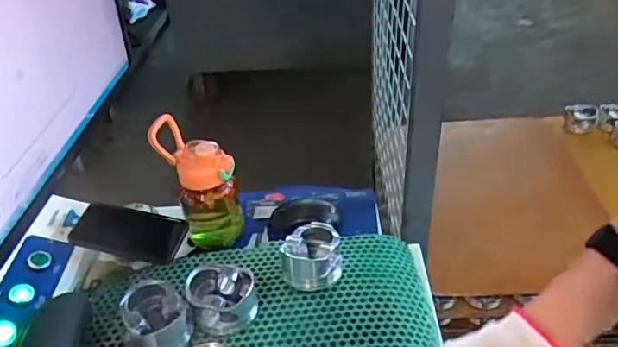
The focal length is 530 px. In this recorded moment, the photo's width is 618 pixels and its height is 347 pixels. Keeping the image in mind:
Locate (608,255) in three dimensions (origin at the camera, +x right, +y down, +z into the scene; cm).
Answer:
(25.0, 6.8, 44.1)

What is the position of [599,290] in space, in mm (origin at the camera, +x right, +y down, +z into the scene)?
(242, 97, 439)

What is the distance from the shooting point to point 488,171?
1449 mm

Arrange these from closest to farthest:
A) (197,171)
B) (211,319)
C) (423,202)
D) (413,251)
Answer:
1. (211,319)
2. (197,171)
3. (413,251)
4. (423,202)

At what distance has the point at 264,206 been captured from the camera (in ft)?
2.925

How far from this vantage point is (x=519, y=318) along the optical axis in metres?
0.466

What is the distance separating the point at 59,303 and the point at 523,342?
54.0 centimetres

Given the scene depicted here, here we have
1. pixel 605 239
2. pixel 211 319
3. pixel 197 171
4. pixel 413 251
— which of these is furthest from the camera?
pixel 413 251

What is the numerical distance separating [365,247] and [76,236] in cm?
42.0

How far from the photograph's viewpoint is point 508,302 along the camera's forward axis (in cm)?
110.5

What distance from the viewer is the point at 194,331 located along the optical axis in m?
0.670

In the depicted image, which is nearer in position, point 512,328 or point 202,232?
point 512,328

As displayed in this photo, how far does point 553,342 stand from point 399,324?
0.250 metres

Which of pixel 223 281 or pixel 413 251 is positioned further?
pixel 413 251

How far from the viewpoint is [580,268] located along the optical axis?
45.3cm

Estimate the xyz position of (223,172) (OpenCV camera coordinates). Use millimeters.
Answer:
(-120, -2, 740)

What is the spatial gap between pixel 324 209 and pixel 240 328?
0.246 meters

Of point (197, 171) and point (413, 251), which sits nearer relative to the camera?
point (197, 171)

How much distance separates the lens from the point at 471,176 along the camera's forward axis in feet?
4.724

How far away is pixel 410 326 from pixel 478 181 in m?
0.838

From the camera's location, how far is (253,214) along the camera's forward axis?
895mm

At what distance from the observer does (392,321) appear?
68.0 cm

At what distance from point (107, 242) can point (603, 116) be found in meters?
1.330
